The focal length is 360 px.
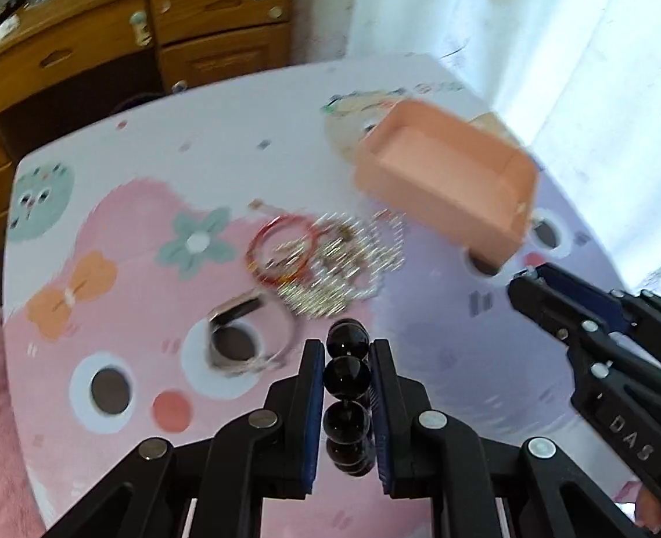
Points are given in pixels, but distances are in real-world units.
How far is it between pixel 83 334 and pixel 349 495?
0.838 feet

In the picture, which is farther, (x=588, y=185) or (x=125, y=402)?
(x=588, y=185)

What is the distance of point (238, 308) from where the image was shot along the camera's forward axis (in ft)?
0.884

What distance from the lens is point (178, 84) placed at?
769mm

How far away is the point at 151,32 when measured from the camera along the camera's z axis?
0.611 meters

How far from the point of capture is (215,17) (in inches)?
25.73

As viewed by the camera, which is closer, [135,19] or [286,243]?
[286,243]

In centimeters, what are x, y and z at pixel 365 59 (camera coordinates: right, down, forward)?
(5.1, -31.9, 47.9)

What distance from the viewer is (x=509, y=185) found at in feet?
1.235

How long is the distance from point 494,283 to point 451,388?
113 millimetres

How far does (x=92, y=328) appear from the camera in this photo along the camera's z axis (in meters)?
0.260

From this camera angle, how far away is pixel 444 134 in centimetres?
38.5

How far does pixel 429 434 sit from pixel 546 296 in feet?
0.362

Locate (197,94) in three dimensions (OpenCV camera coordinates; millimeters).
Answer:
(-176, -227, 406)

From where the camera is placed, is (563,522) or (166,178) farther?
(166,178)

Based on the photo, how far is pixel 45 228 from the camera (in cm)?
29.7

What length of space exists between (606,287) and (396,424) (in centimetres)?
40.7
